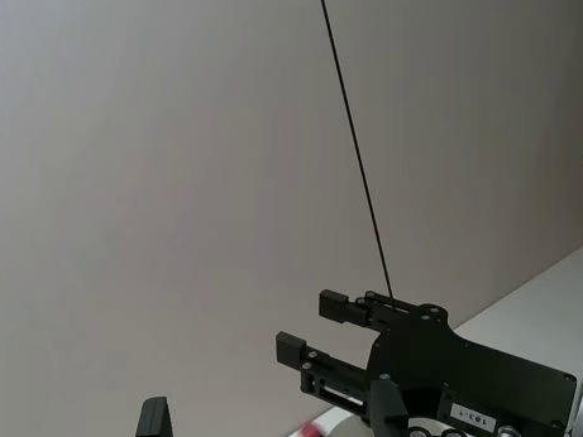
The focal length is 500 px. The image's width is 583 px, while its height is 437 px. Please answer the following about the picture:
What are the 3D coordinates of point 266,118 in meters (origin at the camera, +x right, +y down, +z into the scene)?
(-0.028, -0.106, 0.538)

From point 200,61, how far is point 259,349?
1.049ft

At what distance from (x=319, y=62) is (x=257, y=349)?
33.0 centimetres

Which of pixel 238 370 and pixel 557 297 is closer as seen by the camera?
pixel 238 370

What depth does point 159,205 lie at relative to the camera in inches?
19.10

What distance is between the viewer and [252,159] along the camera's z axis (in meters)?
0.535

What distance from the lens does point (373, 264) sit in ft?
2.124

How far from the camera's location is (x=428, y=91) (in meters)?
0.656

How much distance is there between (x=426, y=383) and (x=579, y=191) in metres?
0.746

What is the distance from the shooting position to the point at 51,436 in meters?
0.448

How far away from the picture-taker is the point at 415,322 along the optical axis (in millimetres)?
281

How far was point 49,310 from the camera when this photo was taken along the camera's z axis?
438 millimetres

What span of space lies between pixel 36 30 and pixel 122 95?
0.282 feet

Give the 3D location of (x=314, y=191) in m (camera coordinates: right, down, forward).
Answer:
(0.025, -0.031, 0.584)

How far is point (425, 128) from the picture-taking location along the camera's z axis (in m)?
0.662

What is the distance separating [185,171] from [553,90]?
1.935ft

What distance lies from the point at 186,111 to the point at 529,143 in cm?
53.6

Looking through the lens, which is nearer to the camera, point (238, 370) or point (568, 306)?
point (238, 370)

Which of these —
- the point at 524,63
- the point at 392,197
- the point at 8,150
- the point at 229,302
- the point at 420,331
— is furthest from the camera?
the point at 524,63

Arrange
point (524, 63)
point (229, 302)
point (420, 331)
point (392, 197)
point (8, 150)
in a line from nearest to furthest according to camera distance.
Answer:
point (420, 331)
point (8, 150)
point (229, 302)
point (392, 197)
point (524, 63)

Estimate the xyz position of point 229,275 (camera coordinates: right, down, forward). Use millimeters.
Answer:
(-68, 63, 538)

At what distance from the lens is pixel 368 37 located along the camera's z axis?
1.954 feet
